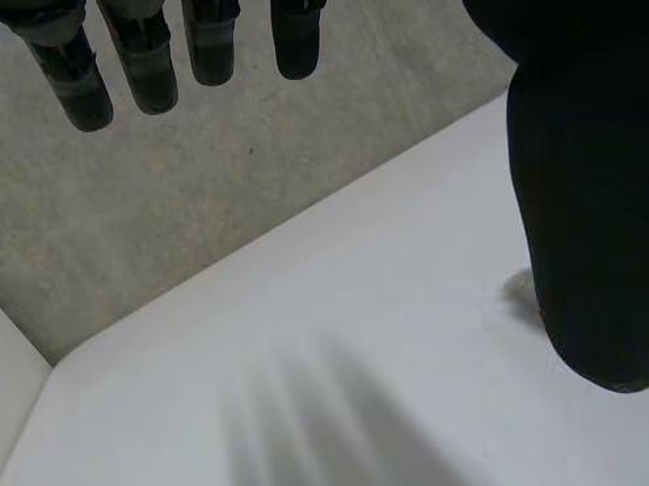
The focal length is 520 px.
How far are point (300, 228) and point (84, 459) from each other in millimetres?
340

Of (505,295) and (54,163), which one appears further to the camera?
(54,163)

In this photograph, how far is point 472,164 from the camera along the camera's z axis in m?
0.530

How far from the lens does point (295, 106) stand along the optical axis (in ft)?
2.139

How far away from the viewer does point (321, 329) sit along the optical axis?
1.250 feet

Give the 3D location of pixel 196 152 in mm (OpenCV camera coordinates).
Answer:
(-157, -110, 633)

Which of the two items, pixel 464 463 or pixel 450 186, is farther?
pixel 450 186

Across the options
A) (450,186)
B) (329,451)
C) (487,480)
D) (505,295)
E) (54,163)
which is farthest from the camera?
(54,163)

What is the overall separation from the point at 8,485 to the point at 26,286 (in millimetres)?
277

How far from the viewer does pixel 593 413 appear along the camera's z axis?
0.685 ft

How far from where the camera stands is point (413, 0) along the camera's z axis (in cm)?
65.9

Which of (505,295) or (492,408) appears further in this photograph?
(505,295)

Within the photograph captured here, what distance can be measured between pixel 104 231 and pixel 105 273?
0.054 metres

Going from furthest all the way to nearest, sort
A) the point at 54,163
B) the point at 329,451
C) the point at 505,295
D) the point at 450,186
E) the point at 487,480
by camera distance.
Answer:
the point at 54,163 > the point at 450,186 > the point at 505,295 > the point at 329,451 > the point at 487,480

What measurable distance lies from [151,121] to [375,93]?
11.08 inches

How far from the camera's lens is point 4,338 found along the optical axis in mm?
568

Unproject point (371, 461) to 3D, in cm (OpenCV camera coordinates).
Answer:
(2.3, 10.6, 24.3)

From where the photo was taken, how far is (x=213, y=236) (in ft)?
2.174

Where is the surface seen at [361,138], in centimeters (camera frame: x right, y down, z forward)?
(4.8, -13.7, 68.3)

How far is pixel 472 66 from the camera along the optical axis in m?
0.701

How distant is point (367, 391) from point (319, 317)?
114 millimetres

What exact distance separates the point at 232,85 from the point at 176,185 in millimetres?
138

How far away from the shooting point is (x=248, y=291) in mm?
520
